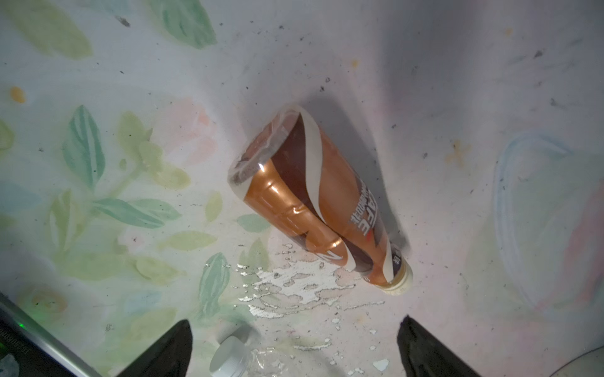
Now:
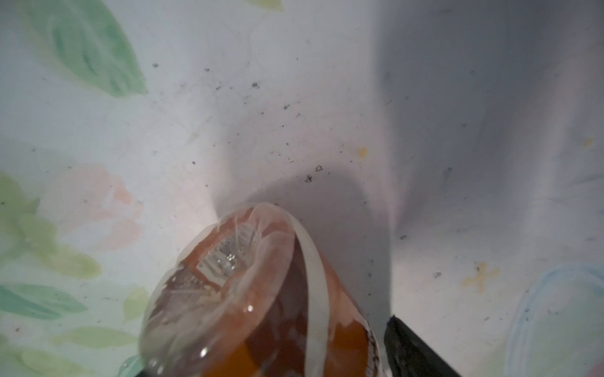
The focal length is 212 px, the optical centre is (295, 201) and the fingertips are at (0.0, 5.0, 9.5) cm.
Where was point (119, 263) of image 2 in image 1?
[202, 173]
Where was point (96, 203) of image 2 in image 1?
[187, 127]
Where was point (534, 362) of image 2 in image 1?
[520, 231]
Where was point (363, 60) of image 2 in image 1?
out of view
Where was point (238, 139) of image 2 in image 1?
[274, 66]
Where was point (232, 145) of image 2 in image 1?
[270, 71]
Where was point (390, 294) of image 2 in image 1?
[392, 176]
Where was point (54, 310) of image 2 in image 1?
[159, 219]
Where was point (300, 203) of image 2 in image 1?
[318, 108]
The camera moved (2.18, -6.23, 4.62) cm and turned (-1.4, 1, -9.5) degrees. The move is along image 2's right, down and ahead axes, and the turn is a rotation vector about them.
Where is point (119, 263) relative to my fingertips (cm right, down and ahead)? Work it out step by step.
Match in image 1: (202, 173)
Lens distortion: small
Corrected for the turn = (202, 173) rotated by (1.4, -1, 9.5) degrees = (204, 152)
Disparity in y = 152 - 263 = -111 px
Pixels from centre = 152 - 201 = -49 px
Depth = (focal length × move down - pixels from centre × move ahead) / disparity = (212 × (-6.23) - (-49) × 4.62) / (-111) = (-1320.76 - (-226.38)) / (-111) = -1094.38 / (-111) = 9.9 cm
Right of the camera ≈ -8.3 cm
Down from the camera ≈ 2.7 cm
From the fingertips = (right, down, depth) - fingertips = (-8.3, 2.7, 9.9) - (0.0, 5.0, 9.5) = (-8.3, -2.3, 0.4) cm
Between the fingers? no
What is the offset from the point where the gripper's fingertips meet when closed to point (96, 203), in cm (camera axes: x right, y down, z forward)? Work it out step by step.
Match in image 1: (187, 127)
Lens distortion: small
Corrected for the turn = (187, 127) rotated by (1.4, -1, 9.5) degrees = (196, 103)
Disparity in x = 196 - 96 = 100 px
Pixels from centre = 196 - 295 = -99 px
Depth = (focal length × move right - pixels from centre × move ahead) / disparity = (212 × 2.18 - (-99) × 4.62) / 100 = (462.16 - (-457.38)) / 100 = 919.54 / 100 = 9.2 cm
Right of the camera = (x - centre x) × depth / focal length = (96 - 295) × 9.2 / 212 = -8.6 cm
Down from the camera = (y - centre y) × depth / focal length = (203 - 201) × 9.2 / 212 = 0.1 cm
From the fingertips = (right, down, depth) - fingertips = (-8.6, 0.1, 9.2) - (0.0, 5.0, 9.5) = (-8.6, -4.9, -0.3) cm
Between the fingers? no
